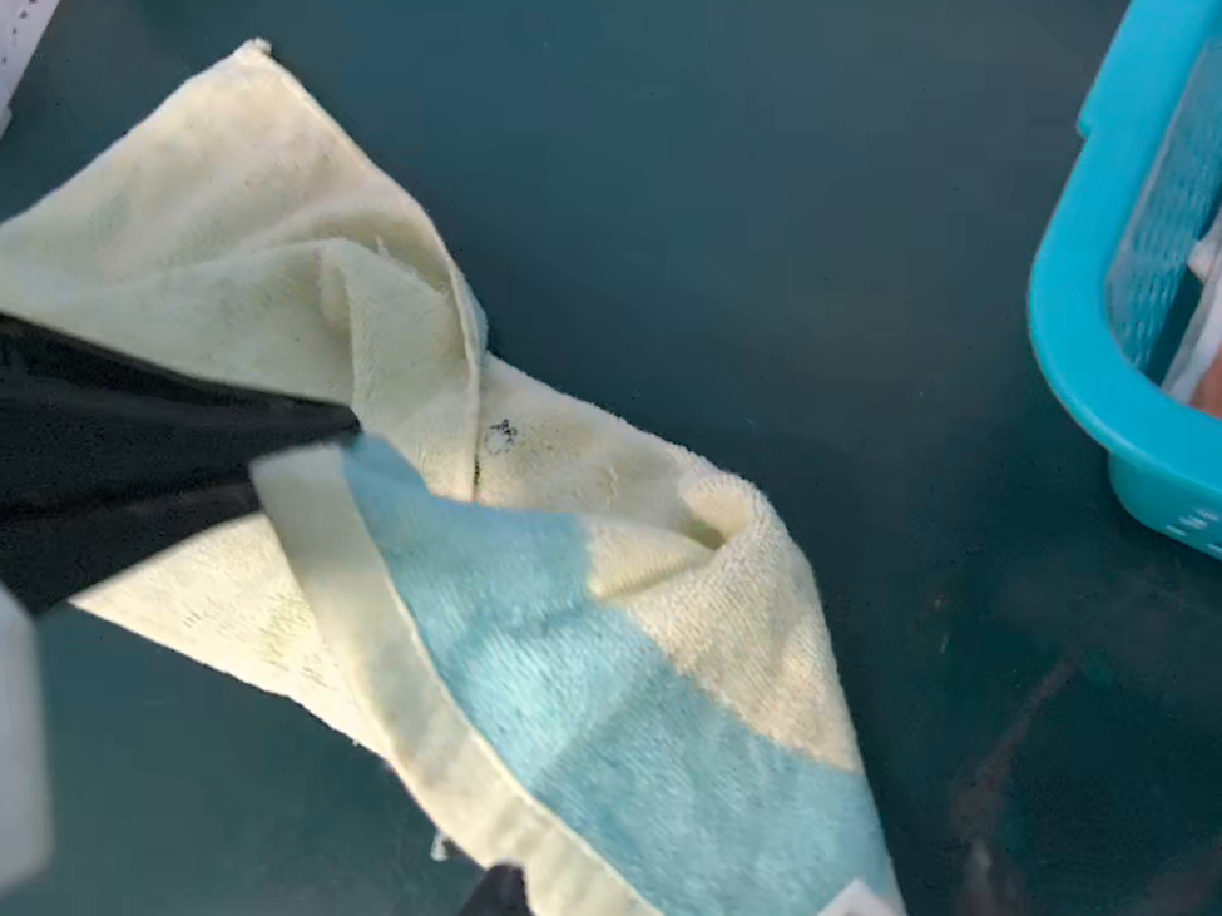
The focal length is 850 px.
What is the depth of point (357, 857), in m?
0.236
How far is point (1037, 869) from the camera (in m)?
0.211
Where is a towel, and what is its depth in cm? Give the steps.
Location: (600, 594)
Edge pixels: (411, 791), (707, 463)
Size in pixels = sqrt((707 - 411)^2 + (791 - 463)^2) = 442 px
Physical size ≈ 10.6 cm
Depth = focal length * physical size / size in pixels = 850 * 10.6 / 442 = 20.4 cm
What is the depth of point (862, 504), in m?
0.254
